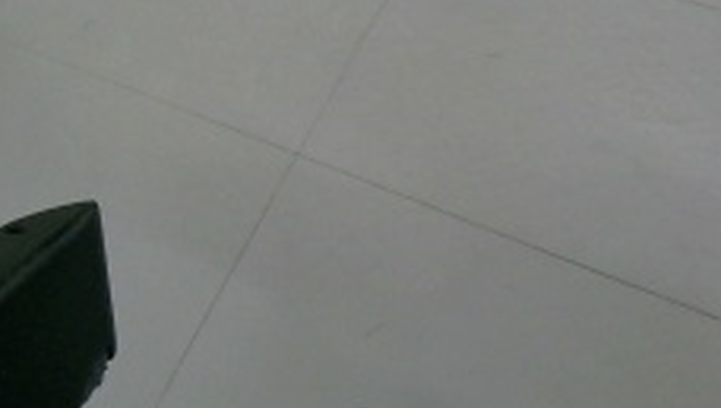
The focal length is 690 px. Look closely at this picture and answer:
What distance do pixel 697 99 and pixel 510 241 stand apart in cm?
7.0

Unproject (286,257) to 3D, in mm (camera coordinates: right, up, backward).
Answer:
(-21, -15, -197)

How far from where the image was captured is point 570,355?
174 millimetres

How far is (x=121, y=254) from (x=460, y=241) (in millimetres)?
99

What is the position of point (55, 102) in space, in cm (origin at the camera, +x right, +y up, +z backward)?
(-10.2, 3.4, -23.1)

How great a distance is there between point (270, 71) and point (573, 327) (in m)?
0.121

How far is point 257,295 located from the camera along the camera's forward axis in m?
0.193

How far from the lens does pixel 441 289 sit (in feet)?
0.610

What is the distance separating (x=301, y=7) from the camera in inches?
9.06

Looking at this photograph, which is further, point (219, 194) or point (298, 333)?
point (219, 194)

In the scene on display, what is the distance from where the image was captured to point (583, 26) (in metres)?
0.210

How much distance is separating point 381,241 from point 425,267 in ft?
0.048

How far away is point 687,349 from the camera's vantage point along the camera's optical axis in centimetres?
17.0

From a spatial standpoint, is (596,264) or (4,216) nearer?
(596,264)

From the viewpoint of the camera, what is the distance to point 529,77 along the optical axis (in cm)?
20.6

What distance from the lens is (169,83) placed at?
226 mm

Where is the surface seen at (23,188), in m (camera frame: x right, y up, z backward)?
(-0.106, 0.005, -0.220)

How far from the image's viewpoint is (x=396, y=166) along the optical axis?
0.663 feet

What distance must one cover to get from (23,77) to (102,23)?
3.2 cm

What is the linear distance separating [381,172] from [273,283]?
0.044 meters

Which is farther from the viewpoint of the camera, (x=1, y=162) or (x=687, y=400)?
(x=1, y=162)

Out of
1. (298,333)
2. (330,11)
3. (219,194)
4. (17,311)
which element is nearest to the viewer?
(17,311)

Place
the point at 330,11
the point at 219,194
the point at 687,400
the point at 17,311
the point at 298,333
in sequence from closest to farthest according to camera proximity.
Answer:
the point at 17,311
the point at 687,400
the point at 298,333
the point at 219,194
the point at 330,11
